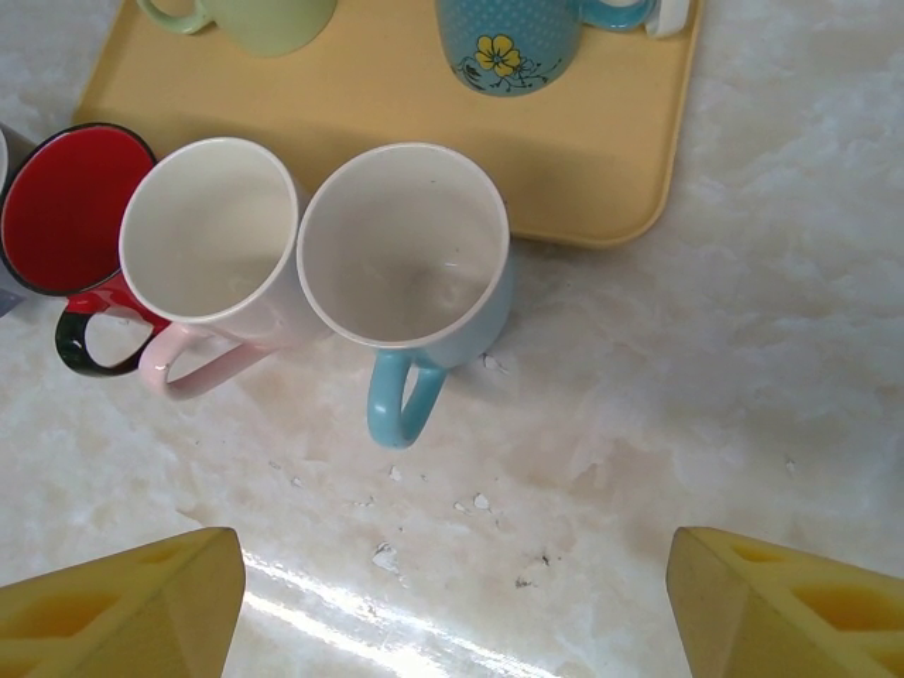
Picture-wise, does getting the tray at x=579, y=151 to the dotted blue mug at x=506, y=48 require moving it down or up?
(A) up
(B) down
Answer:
(A)
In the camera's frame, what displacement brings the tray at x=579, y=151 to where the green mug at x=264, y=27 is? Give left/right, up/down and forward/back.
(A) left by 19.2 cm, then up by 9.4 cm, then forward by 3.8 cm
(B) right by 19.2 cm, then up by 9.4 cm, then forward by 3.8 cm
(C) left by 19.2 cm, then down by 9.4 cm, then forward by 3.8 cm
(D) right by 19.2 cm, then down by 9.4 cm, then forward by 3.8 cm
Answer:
(A)
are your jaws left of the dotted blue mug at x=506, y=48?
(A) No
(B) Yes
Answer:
(B)
